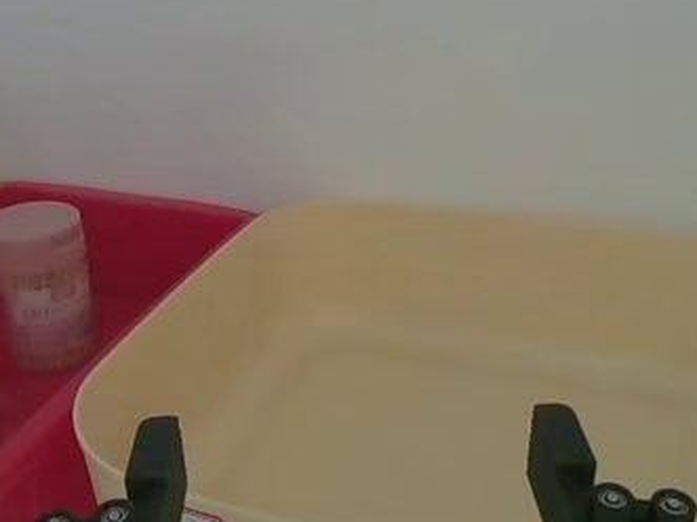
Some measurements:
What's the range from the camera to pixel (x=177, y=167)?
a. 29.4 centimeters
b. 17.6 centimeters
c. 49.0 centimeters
c.
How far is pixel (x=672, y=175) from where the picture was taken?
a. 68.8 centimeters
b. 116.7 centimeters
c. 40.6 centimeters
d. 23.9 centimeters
c.
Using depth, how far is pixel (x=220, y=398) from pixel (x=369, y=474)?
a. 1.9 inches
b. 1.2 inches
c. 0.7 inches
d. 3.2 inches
d.
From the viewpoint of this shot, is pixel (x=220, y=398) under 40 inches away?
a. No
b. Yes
b.
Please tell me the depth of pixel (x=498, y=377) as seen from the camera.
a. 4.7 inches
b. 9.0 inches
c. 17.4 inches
c.
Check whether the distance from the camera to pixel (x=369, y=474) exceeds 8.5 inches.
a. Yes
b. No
a.
